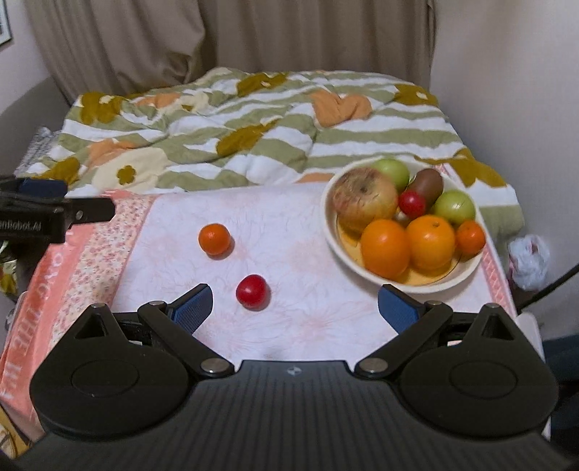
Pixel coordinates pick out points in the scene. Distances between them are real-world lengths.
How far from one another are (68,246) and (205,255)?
26.2cm

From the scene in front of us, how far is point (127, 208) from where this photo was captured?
377 mm

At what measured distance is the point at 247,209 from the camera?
0.355 m

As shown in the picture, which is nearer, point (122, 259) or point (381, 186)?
point (381, 186)

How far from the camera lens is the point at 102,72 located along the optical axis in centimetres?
105.9

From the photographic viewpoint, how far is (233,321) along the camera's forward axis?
0.258 m

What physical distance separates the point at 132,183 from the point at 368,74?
1.113 metres

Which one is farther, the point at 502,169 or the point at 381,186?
the point at 502,169

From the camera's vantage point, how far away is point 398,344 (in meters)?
0.066

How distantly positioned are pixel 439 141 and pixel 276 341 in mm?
750

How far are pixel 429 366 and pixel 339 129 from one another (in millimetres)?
826

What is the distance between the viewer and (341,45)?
114.6 centimetres

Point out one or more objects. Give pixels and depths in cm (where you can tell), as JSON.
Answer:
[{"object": "striped floral quilt", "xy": [253, 119], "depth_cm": 85.2}, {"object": "small red fruit", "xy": [253, 290], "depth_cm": 25.6}, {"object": "white bowl", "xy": [398, 280]}, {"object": "white plastic bag", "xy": [528, 260]}, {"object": "cloth-covered table", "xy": [307, 225], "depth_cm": 33.0}]

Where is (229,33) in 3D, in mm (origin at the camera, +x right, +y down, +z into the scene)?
(-314, -937, 1075)

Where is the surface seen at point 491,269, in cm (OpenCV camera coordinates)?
(23.5, 5.5, 25.4)

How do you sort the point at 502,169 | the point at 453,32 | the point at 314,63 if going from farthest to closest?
the point at 314,63
the point at 453,32
the point at 502,169

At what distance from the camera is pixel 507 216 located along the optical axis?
0.434 m

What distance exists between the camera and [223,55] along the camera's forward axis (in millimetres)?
1168
